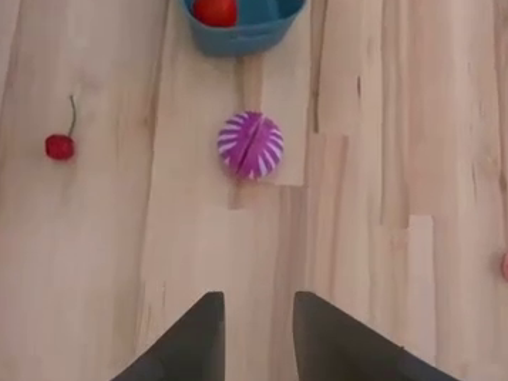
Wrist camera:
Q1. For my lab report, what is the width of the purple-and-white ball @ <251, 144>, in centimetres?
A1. 5.3 centimetres

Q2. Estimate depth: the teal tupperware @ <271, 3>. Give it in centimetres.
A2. 43.5 centimetres

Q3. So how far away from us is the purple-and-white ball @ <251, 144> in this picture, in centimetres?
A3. 37.7 centimetres

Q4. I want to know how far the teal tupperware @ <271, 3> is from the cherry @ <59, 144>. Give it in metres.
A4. 0.239 metres

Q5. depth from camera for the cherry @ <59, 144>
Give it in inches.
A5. 15.2 inches

